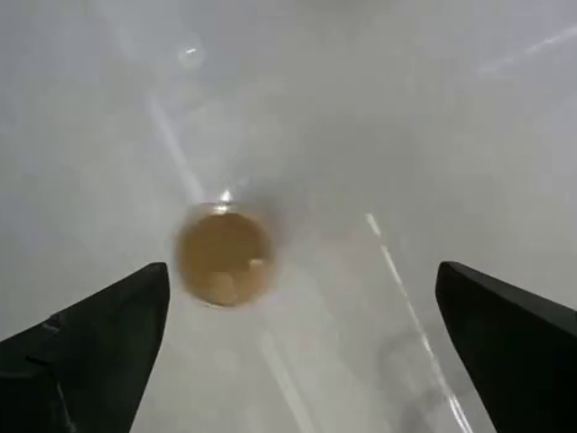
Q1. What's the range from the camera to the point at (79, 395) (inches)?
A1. 2.5 in

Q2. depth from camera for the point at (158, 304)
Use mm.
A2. 95 mm

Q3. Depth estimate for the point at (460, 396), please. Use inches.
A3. 13.2 in

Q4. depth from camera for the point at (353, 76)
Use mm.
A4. 321 mm

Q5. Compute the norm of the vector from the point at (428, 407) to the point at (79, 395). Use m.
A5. 0.338 m

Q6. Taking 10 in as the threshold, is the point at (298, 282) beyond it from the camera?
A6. yes

